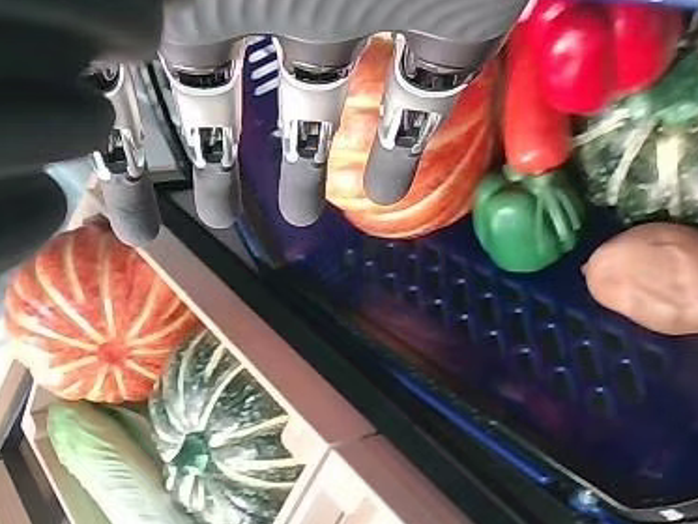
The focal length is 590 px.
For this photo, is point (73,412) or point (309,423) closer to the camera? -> point (309,423)
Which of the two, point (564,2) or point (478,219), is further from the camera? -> point (478,219)
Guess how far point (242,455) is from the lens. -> 50.3 centimeters
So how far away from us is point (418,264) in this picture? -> 56.5 centimeters
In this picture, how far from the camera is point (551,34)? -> 38.2 centimeters
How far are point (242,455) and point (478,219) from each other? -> 28.2 centimeters
